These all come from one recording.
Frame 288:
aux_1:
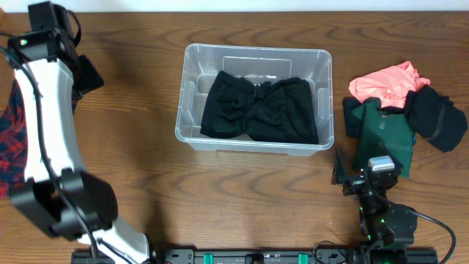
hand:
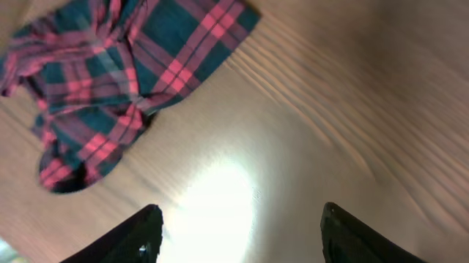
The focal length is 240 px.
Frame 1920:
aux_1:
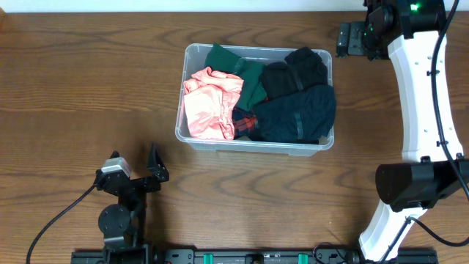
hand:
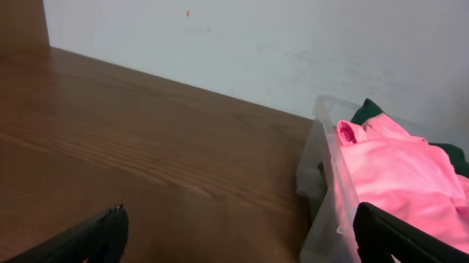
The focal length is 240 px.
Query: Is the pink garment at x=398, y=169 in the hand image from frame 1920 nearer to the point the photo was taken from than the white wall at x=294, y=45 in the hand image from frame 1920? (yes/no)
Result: Yes
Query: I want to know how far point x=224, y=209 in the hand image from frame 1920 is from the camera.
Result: 0.310 meters
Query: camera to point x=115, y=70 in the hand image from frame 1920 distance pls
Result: 0.587 meters
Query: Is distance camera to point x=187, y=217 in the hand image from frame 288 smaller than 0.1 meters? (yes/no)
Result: No
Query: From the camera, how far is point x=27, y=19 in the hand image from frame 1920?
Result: 0.546 meters
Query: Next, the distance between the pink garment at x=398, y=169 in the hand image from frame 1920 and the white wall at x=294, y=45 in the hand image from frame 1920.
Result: 0.405 meters
